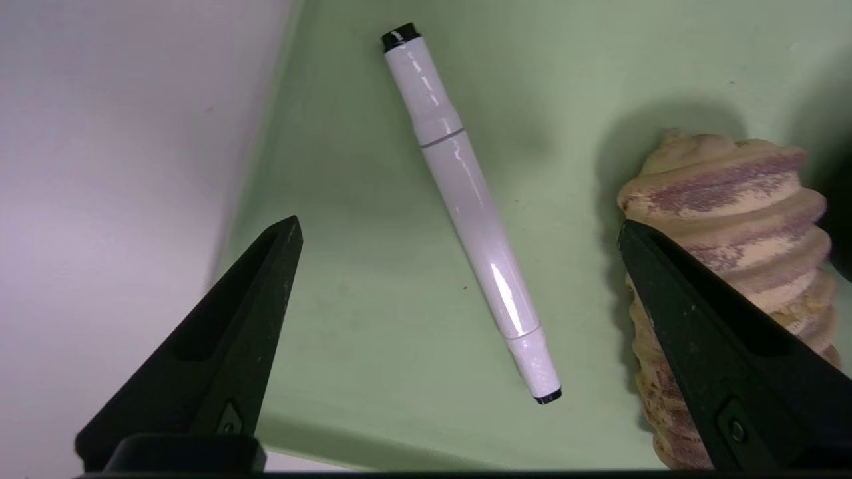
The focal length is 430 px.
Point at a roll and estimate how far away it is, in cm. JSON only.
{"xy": [732, 220], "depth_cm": 13.3}
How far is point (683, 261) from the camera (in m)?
0.098
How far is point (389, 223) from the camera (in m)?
0.163
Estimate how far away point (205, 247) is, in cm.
16.1
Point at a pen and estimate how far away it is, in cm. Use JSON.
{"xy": [466, 199], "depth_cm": 15.4}
